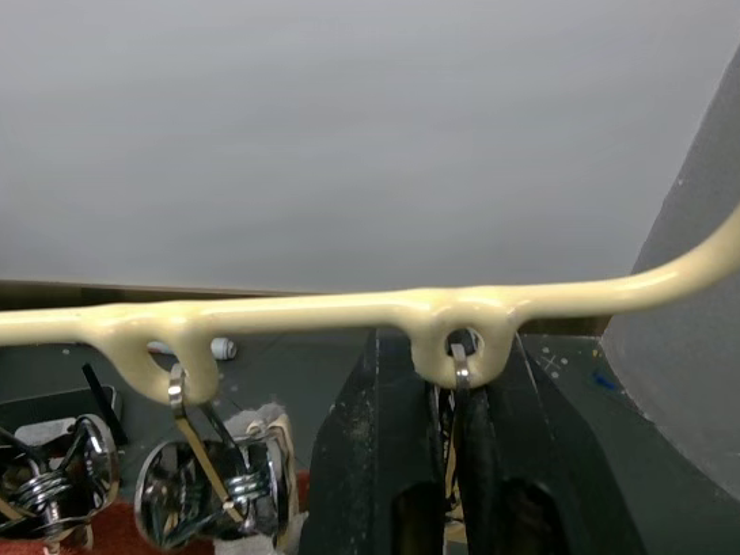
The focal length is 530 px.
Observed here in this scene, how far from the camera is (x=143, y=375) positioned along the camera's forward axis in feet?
0.250

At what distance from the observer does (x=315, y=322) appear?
70 mm

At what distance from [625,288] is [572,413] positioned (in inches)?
0.70

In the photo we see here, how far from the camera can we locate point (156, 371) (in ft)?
0.256

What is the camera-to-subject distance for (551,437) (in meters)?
0.065

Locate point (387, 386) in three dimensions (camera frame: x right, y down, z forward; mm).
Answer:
(3, 15, 71)

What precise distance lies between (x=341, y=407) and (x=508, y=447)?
0.071ft

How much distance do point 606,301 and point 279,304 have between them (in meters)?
0.043

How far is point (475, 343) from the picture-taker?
2.85 inches

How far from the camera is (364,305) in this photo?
69mm

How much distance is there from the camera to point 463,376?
72 mm

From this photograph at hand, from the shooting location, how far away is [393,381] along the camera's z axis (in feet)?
0.236

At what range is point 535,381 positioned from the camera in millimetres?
72

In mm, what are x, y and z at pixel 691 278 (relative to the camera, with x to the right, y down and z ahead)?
(44, 0, 70)

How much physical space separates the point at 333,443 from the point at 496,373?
0.024 meters

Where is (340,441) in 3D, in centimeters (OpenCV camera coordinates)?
(-0.4, 2.0, 6.6)
